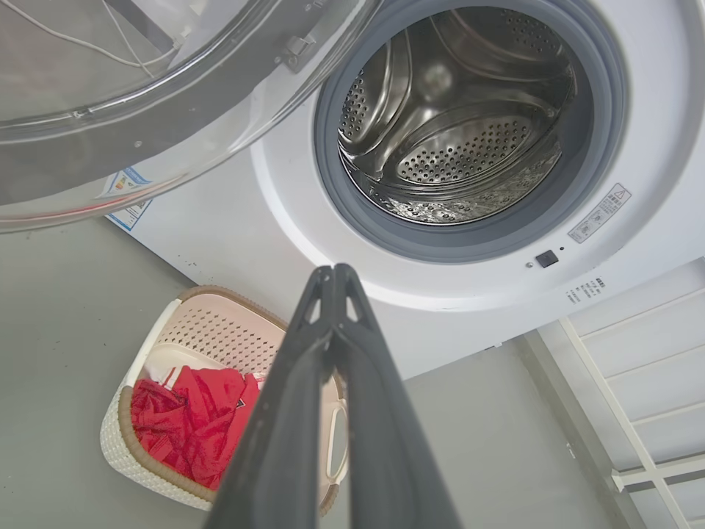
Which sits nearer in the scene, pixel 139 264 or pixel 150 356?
pixel 150 356

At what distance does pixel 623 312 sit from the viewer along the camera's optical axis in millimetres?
1595

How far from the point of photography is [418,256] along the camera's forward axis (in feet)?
1.723

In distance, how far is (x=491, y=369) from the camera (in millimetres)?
1368

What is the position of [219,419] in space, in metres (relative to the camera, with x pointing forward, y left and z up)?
(0.487, 0.182, -0.210)

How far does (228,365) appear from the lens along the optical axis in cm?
58.7

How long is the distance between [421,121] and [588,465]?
1.631 m

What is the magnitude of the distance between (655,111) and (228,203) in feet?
1.674

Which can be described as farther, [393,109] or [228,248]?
[393,109]

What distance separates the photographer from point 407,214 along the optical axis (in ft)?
1.778

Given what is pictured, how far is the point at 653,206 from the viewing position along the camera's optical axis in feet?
1.374

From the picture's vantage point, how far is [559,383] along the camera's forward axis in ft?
5.649

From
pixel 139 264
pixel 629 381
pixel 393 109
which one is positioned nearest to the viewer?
pixel 139 264

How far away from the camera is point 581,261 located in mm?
485

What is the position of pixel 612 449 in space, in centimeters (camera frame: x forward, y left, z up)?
(157.8, -112.6, -80.2)

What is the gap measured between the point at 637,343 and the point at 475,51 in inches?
58.85

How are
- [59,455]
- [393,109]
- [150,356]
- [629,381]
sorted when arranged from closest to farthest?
[59,455], [150,356], [393,109], [629,381]

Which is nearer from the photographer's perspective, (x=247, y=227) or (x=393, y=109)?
(x=247, y=227)

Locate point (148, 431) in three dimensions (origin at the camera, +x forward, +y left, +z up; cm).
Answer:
(44.4, 25.7, -21.1)

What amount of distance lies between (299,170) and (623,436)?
1851 mm

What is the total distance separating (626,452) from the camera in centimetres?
154.5

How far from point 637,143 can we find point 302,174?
0.386m

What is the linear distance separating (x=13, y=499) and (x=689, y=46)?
819 mm
